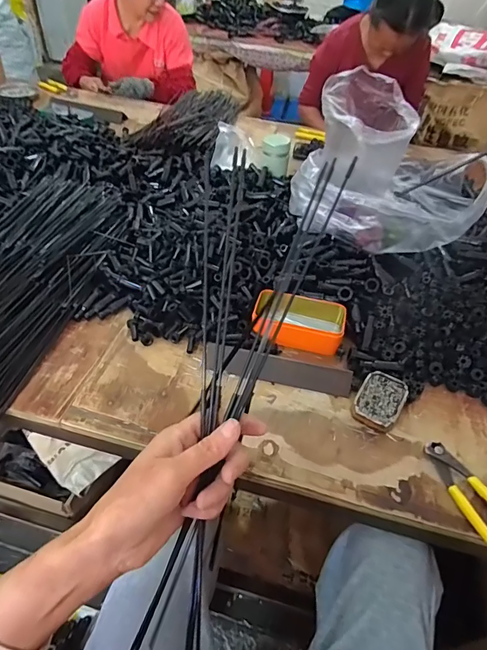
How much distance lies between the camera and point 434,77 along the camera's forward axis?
1807mm

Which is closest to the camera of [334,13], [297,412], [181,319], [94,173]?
[297,412]

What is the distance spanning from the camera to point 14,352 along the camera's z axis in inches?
23.52

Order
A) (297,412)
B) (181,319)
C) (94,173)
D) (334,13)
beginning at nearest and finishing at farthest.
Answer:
(297,412) → (181,319) → (94,173) → (334,13)

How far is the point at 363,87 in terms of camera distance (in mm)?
679

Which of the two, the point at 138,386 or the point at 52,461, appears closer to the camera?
the point at 138,386

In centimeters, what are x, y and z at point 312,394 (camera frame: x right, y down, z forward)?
(10.0, 10.2, 60.5)

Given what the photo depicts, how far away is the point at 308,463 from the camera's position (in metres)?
0.52

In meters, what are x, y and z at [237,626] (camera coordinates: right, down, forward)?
(-0.013, 0.738, 0.990)

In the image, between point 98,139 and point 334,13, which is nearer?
point 98,139

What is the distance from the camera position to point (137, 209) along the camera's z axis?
0.86 meters

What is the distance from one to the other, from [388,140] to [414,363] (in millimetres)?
333

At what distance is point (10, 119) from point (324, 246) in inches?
33.84

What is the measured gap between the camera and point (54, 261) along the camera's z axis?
688 mm

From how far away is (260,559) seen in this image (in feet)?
3.57

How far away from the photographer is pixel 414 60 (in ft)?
4.31

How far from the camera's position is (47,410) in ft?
1.83

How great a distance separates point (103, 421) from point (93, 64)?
1461 millimetres

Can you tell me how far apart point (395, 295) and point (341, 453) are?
29.9cm

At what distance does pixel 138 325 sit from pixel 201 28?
6.867 ft

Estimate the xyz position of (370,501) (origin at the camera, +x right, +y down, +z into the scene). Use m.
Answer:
(0.154, 0.214, 0.499)

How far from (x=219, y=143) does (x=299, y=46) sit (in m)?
1.34

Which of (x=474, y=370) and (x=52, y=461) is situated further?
(x=52, y=461)
